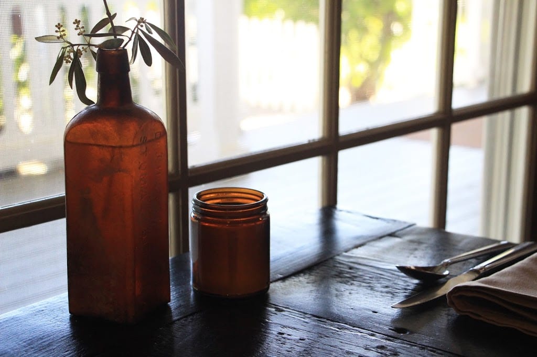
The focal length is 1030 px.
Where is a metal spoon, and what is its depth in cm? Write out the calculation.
Location: (444, 263)
Edges: (404, 272), (514, 244)
Apparent size = sqrt((514 - 404)^2 + (272 - 244)^2) = 114 px
Actual size ≈ 11.4 cm
Depth = focal length * actual size / apparent size = 1030 * 11.4 / 114 = 103.0 cm
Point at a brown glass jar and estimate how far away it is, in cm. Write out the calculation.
Location: (229, 242)
Edges: (228, 187), (232, 296)
Apparent size = sqrt((232 - 228)^2 + (296 - 187)^2) = 109 px
Actual size ≈ 10.3 cm
Depth = focal length * actual size / apparent size = 1030 * 10.3 / 109 = 97.3 cm
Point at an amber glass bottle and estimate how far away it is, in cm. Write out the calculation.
Location: (115, 201)
Edges: (113, 51), (119, 321)
Apparent size = sqrt((119 - 113)^2 + (321 - 51)^2) = 270 px
Actual size ≈ 23.8 cm
Depth = focal length * actual size / apparent size = 1030 * 23.8 / 270 = 90.8 cm
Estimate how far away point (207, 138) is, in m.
1.295
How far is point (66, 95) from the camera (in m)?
1.114
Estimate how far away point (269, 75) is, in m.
1.411
